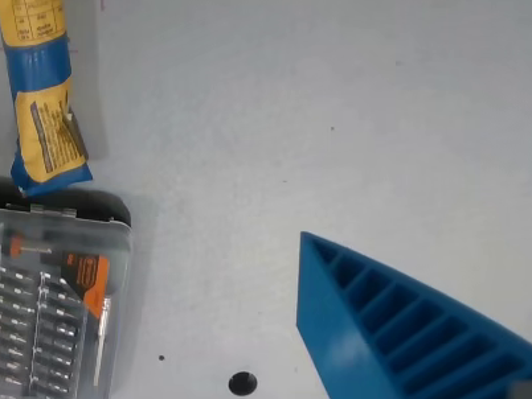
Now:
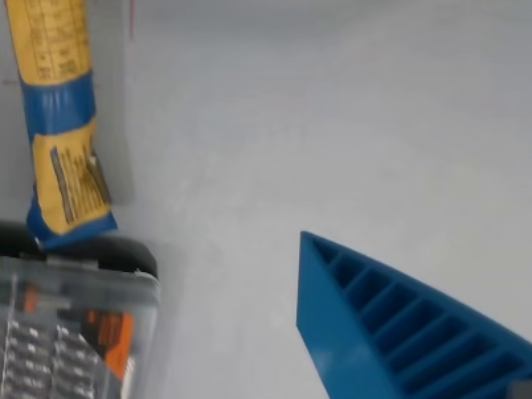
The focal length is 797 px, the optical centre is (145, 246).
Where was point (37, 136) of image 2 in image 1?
[19, 93]
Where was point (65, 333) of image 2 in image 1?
[47, 277]
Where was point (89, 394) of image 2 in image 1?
[70, 333]
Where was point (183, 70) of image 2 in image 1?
[149, 35]
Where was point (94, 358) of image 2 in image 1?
[74, 299]
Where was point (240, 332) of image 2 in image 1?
[207, 277]
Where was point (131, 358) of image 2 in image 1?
[107, 298]
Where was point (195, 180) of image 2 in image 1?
[162, 136]
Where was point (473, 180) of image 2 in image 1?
[411, 134]
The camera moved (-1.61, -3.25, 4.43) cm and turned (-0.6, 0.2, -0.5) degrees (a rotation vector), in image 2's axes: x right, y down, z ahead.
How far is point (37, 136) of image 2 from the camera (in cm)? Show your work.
Match in image 1: (19, 93)
Lens distortion: small
With the camera's turn undone = (19, 93) rotated by (0.6, -0.2, 0.5) degrees = (17, 83)
Shift in y = 83 - 136 = -53 px
Pixels from centre = 83 - 246 = -163 px
Depth = (focal length · move down - pixels from centre · move ahead) / shift = (797 · (-3.25) - (-163) · 4.43) / (-53) = (-2590.25 - (-722.09)) / (-53) = -1868.16 / (-53) = 35.2 cm
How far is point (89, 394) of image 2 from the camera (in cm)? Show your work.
Match in image 1: (70, 333)
Lens distortion: small
With the camera's turn undone = (70, 333) rotated by (0.6, -0.2, 0.5) degrees = (67, 324)
Shift in y = 324 - 394 = -70 px
Pixels from centre = 324 - 246 = 78 px
Depth = (focal length · move down - pixels from centre · move ahead) / shift = (797 · (-3.25) - 78 · 4.43) / (-70) = (-2590.25 - 345.54) / (-70) = -2935.79 / (-70) = 41.9 cm
